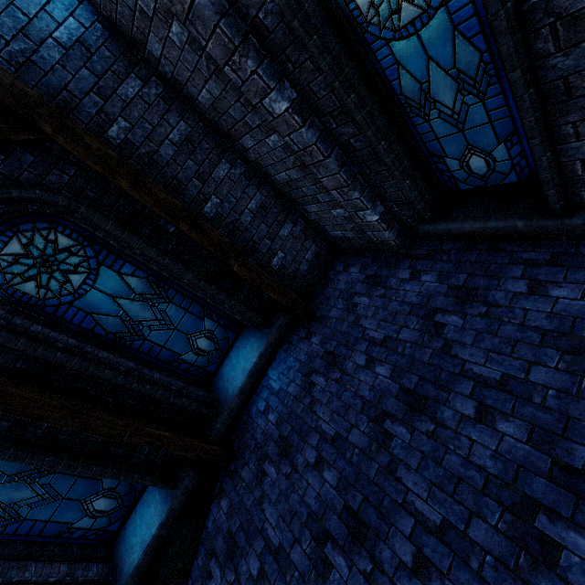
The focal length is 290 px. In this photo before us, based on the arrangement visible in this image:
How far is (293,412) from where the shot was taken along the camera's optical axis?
4672 mm

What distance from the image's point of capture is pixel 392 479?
319cm

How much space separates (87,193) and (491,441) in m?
5.38

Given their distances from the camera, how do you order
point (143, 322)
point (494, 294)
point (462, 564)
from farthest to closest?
1. point (143, 322)
2. point (494, 294)
3. point (462, 564)

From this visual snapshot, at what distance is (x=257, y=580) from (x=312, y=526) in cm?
103

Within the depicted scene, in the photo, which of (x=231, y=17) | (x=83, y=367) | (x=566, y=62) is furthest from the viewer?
(x=83, y=367)

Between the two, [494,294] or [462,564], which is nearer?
[462,564]

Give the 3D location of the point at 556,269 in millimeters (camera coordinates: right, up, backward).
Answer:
(2849, 252, -3160)

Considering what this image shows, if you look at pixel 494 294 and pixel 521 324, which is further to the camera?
pixel 494 294

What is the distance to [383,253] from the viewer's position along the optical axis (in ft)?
16.9

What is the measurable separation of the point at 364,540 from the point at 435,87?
4.59 metres

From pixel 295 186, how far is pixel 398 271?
7.11ft

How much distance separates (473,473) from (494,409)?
631mm

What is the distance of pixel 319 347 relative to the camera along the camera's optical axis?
5.04 m

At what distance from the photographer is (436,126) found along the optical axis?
3.10 metres

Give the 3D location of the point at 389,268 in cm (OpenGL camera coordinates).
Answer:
(162, 40, -487)

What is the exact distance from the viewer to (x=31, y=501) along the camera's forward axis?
4266 millimetres

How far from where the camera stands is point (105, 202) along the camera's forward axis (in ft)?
12.8

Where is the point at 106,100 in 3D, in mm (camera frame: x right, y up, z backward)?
(-2391, 2473, -3760)

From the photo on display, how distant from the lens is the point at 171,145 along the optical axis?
4.23 metres

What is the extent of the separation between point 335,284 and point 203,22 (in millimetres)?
4104

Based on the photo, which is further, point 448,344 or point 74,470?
point 74,470

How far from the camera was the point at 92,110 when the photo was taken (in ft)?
12.1
